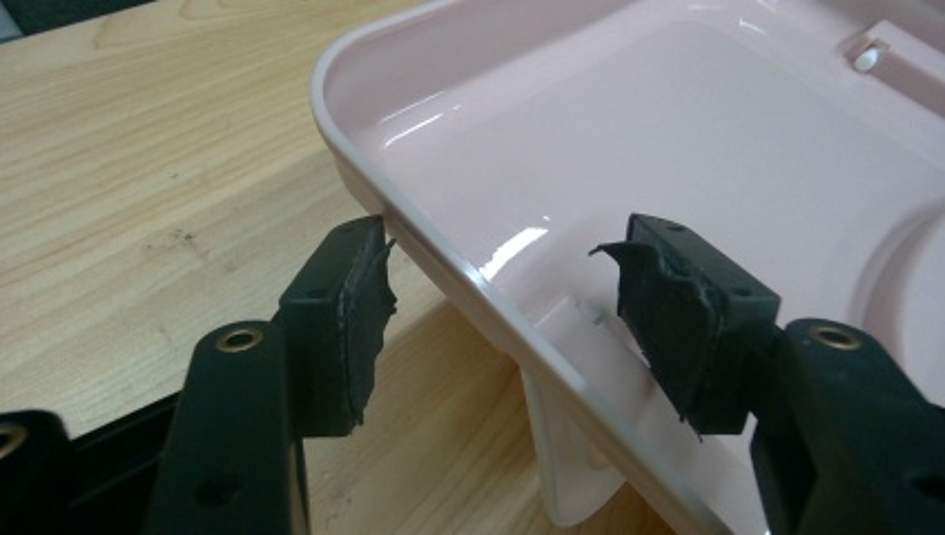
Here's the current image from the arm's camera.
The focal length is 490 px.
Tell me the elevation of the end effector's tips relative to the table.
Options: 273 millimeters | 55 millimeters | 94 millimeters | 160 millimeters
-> 94 millimeters
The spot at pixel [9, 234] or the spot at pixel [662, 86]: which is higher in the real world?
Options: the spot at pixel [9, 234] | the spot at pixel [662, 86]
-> the spot at pixel [662, 86]
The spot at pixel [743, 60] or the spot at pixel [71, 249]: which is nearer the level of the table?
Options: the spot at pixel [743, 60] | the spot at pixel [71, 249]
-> the spot at pixel [71, 249]
